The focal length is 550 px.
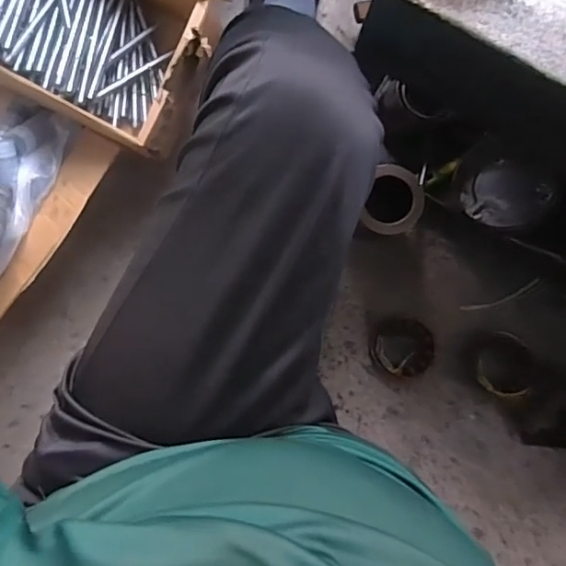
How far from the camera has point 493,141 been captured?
795 millimetres

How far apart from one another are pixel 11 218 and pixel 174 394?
16.15 inches

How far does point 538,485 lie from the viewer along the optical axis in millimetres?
840

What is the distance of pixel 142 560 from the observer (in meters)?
0.240

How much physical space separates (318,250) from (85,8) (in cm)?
49.6

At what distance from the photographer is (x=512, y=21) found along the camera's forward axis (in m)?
0.394

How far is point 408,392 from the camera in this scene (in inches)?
32.76

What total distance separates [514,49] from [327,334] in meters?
0.527

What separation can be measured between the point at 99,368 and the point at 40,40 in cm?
46.7

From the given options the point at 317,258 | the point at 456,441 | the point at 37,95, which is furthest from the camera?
the point at 456,441

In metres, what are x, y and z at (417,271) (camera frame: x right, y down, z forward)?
(0.188, -0.021, 0.817)

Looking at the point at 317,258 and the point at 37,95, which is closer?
the point at 317,258

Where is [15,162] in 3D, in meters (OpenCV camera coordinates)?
(-0.346, -0.157, 0.664)

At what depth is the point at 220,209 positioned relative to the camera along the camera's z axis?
354 millimetres

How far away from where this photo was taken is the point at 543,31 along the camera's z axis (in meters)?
0.394

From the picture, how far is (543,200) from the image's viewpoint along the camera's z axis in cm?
77.0

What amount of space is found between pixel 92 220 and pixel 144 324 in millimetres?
428

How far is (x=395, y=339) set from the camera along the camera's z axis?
0.816m

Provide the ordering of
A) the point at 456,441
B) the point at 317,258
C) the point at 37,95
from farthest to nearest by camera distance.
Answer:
the point at 456,441, the point at 37,95, the point at 317,258

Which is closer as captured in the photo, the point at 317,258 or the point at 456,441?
the point at 317,258

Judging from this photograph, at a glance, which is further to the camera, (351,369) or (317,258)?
(351,369)

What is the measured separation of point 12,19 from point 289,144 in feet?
1.680

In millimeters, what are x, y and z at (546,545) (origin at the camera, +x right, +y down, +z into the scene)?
(361, 360, 845)
